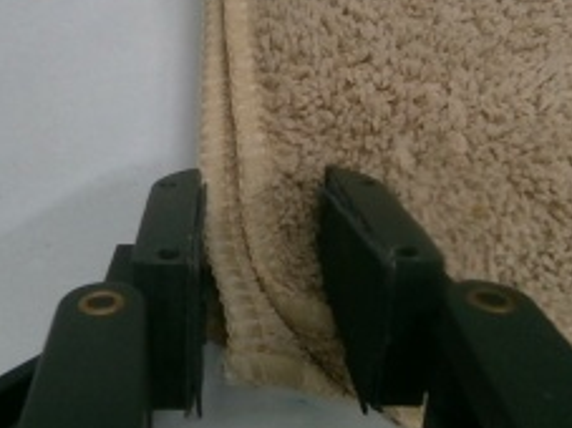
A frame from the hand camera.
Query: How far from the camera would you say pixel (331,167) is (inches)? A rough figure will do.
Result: 4 in.
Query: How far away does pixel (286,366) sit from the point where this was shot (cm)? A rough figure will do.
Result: 8 cm.
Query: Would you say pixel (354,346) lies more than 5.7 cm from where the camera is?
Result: Yes.
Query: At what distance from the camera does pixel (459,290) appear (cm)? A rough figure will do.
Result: 7 cm.
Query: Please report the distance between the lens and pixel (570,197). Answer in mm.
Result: 113 mm.
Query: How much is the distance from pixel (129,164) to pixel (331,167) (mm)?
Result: 45 mm.
